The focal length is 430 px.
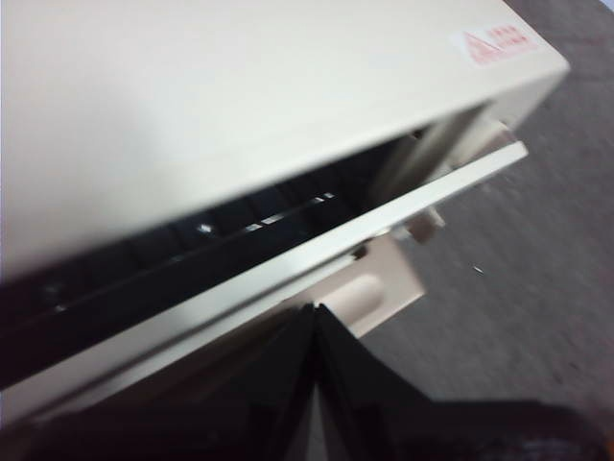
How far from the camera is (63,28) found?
14.8 cm

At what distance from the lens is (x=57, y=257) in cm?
11.1

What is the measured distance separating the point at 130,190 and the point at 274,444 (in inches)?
3.23

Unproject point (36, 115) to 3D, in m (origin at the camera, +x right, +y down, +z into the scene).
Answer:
(-0.081, -0.034, 0.128)

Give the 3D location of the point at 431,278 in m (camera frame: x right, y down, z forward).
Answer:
(0.102, 0.041, 0.380)

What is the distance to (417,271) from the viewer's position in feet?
1.247

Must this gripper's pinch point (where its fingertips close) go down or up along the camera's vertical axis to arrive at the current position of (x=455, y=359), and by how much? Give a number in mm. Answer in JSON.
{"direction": "down", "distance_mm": 72}

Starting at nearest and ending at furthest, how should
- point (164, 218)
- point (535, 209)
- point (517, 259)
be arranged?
point (164, 218) < point (517, 259) < point (535, 209)

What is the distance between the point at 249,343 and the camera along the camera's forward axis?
0.206 metres

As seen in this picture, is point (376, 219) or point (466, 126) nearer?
point (376, 219)

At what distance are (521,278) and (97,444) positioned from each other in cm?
41.6

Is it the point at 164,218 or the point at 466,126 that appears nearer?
the point at 164,218

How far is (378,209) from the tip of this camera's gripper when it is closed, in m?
0.057

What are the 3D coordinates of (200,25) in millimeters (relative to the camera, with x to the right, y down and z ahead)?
(-43, -78, 165)

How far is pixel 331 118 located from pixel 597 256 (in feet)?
1.341

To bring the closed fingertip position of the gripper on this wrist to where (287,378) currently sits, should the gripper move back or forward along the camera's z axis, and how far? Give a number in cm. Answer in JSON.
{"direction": "back", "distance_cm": 3.6}

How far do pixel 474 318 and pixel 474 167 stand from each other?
219 mm

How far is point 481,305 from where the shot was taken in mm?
379

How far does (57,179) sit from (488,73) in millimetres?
174

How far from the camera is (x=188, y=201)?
126 millimetres

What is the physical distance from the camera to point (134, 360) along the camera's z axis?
11.7 centimetres

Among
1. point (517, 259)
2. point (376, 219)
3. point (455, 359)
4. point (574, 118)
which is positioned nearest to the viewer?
point (376, 219)

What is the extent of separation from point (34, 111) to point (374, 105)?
112 mm

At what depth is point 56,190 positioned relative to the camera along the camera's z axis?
117mm

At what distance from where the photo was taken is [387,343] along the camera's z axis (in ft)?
1.114

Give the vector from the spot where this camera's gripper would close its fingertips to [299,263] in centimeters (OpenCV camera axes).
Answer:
(-0.6, -1.9, 1.5)
